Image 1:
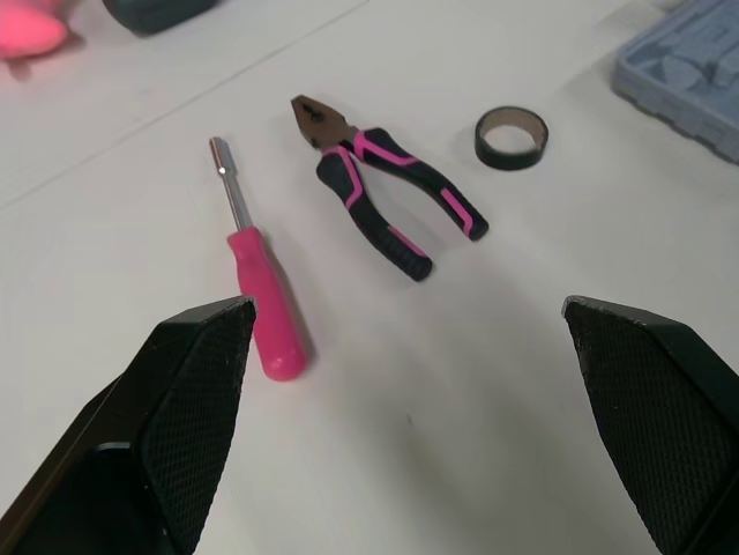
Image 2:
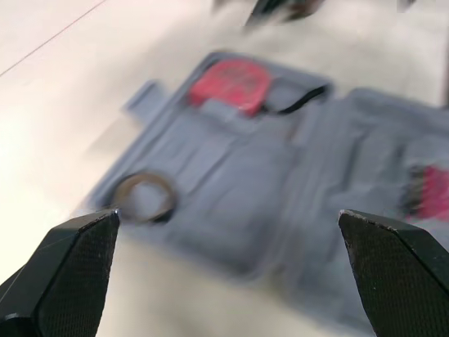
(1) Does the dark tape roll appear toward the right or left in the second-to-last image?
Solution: Right
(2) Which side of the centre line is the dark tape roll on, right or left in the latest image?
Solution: Left
